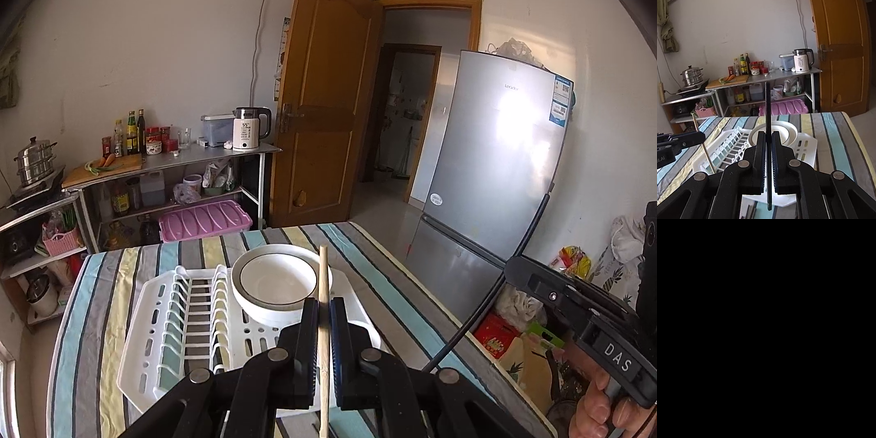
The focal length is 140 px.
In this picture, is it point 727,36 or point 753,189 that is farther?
point 727,36

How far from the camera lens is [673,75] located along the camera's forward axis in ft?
5.29

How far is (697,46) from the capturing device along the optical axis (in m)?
1.58

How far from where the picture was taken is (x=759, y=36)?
1578 mm

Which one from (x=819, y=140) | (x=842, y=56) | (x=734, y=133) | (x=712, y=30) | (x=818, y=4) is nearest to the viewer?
(x=819, y=140)

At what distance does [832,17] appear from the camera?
1.17m

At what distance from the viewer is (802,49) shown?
4.164 ft

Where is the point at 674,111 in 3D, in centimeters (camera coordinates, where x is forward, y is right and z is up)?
(154.3, -117.5, -4.0)

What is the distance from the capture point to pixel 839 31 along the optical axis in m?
1.24

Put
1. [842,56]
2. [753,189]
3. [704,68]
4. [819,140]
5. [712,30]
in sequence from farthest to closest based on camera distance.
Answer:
[704,68]
[712,30]
[842,56]
[819,140]
[753,189]

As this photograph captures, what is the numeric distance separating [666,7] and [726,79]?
1382mm

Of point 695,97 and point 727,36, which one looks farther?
point 727,36

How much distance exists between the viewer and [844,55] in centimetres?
136.1

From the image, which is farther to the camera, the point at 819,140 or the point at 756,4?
the point at 756,4

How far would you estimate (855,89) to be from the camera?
5.134 ft

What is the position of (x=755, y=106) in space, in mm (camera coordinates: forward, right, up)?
(1834, -138, 40)

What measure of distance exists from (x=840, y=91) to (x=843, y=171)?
1.45 meters

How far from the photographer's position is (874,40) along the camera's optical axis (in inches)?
78.43

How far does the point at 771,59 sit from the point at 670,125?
154.0 centimetres

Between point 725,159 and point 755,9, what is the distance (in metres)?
1.71

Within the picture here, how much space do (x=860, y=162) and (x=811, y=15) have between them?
1.81 metres

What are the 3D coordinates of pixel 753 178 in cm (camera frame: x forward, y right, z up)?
(7.4, -0.7, -4.0)

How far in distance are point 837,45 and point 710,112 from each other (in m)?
1.58
